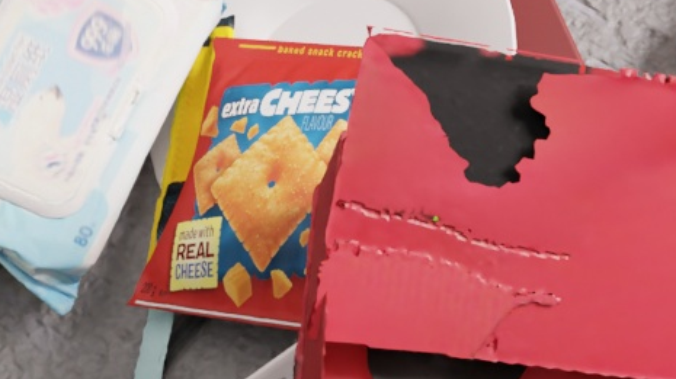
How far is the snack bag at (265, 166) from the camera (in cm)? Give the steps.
Endpoints: (287, 41), (216, 319)
Physical size ~ 13.8 cm
Size in pixels = sqrt((287 - 216)**2 + (319 - 41)**2) = 287 px
Focal length ~ 1330 px
Distance = focal length * physical size / size in pixels = 1330 * 13.8 / 287 = 64.0 cm
